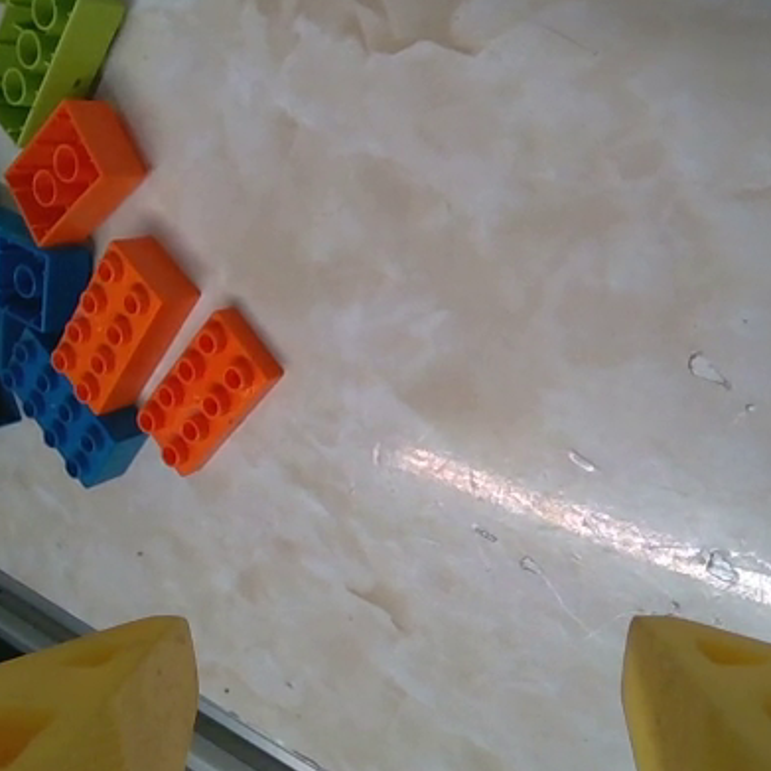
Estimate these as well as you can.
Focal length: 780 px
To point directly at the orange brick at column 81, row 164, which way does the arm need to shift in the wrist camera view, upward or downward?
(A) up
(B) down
A
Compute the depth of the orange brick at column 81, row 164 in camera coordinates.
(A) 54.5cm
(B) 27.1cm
B
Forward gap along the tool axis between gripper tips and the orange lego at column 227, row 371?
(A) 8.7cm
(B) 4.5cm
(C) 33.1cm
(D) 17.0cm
D
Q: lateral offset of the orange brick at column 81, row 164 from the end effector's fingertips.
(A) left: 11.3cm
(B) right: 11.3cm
A
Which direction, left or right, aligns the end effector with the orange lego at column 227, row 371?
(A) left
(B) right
A
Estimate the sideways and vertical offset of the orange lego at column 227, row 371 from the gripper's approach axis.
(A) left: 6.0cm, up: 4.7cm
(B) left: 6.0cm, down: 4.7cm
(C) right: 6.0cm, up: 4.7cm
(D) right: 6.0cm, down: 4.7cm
B
